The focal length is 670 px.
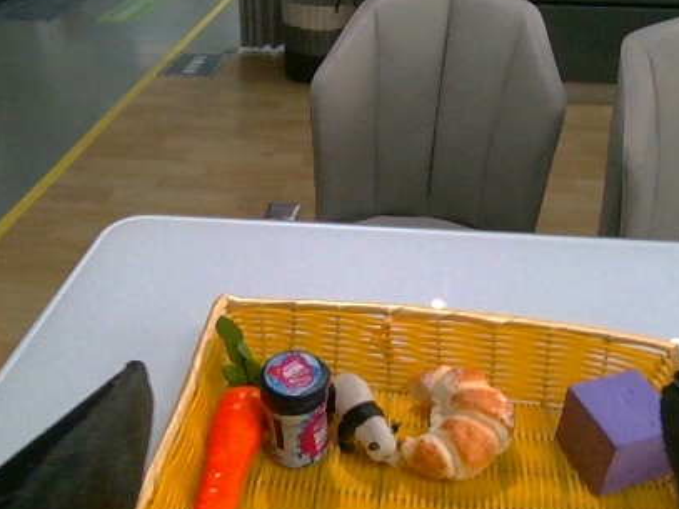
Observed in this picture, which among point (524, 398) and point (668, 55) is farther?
point (668, 55)

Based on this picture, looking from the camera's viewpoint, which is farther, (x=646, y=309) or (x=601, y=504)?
(x=646, y=309)

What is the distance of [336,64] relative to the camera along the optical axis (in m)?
1.065

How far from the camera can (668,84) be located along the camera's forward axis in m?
0.995

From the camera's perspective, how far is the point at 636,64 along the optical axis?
38.38 inches

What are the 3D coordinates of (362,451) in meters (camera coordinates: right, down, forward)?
(0.018, 0.149, 0.505)

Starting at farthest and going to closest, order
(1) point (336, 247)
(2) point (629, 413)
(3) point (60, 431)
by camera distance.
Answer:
(1) point (336, 247) → (2) point (629, 413) → (3) point (60, 431)

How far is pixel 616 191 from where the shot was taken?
1019mm

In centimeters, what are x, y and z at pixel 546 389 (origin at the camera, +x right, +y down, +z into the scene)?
(17.3, 11.3, 55.7)

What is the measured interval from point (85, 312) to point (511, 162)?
70.6 centimetres

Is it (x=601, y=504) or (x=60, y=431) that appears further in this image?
(x=601, y=504)

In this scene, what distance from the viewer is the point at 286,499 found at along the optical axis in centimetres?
47.3

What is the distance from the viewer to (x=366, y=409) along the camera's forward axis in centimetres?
48.6

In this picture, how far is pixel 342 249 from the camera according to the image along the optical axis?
787 millimetres

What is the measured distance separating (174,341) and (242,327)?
4.70 inches

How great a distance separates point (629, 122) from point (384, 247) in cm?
46.0

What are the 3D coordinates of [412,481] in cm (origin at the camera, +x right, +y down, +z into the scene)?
(5.3, 16.5, 48.6)

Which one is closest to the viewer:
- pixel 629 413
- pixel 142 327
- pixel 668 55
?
pixel 629 413

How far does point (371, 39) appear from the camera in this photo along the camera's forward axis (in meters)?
1.078

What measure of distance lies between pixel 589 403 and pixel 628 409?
0.088 feet

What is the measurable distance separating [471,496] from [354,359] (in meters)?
0.145

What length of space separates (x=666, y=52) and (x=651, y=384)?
2.255ft

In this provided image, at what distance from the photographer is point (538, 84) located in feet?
3.341
